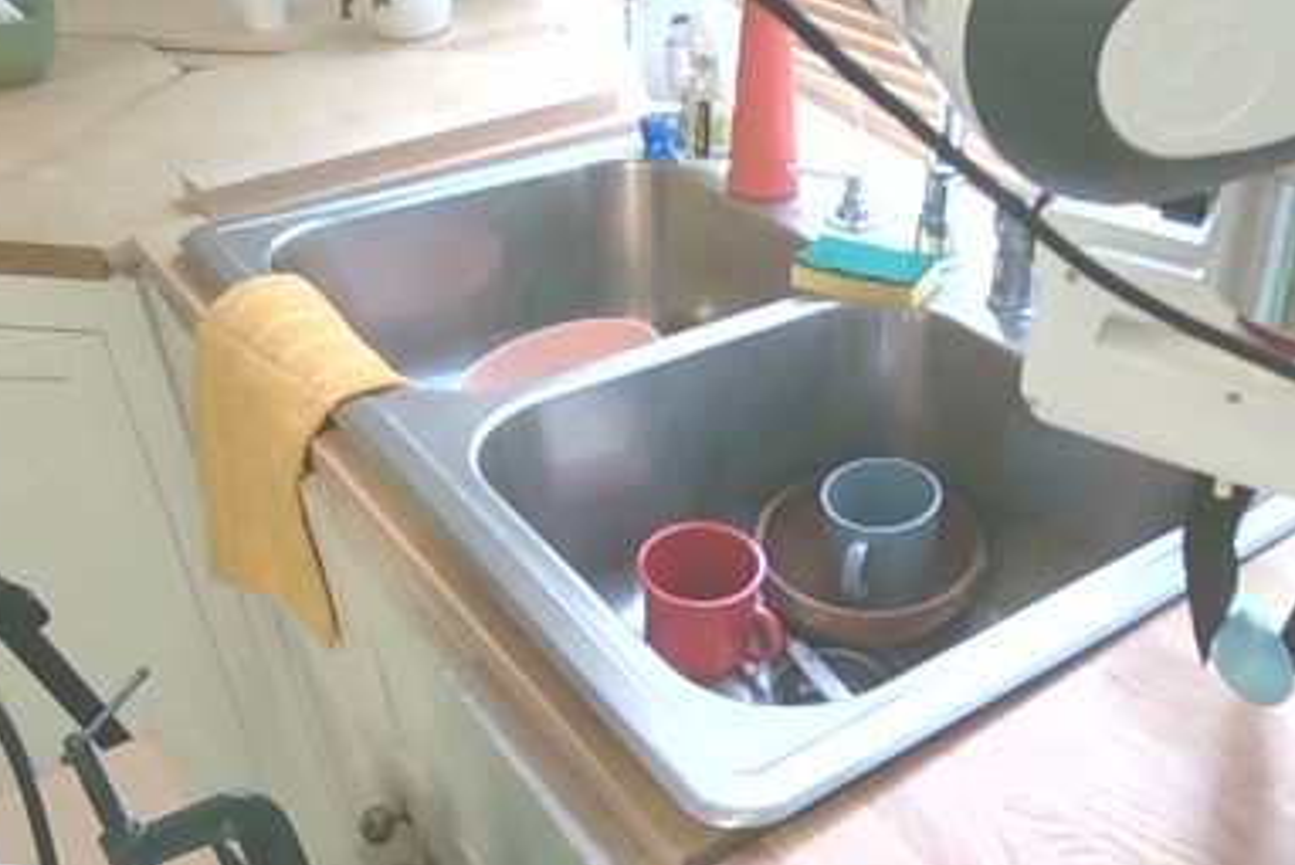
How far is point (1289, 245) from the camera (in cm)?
37.2
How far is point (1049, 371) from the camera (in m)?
0.477
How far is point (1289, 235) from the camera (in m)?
0.370
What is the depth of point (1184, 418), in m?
0.456
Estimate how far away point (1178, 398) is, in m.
0.453
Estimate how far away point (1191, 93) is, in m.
0.300
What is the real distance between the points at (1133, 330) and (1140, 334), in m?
0.003
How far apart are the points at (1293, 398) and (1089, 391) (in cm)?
7.1
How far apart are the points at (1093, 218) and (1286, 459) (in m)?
0.102
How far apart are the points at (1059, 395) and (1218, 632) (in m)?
0.116
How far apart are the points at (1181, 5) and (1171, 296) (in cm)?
15.4
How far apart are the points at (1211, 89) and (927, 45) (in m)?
0.074
